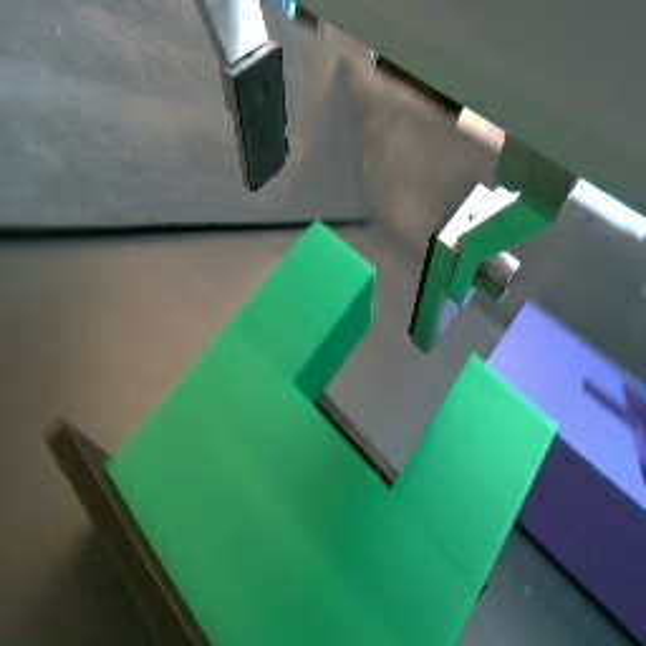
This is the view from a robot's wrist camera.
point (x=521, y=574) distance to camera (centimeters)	21.7
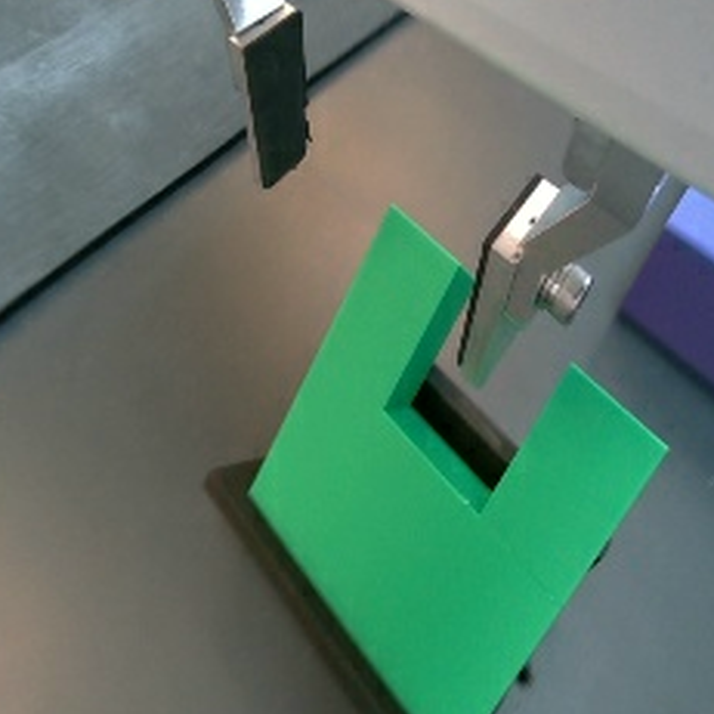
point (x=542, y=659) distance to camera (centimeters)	19.5
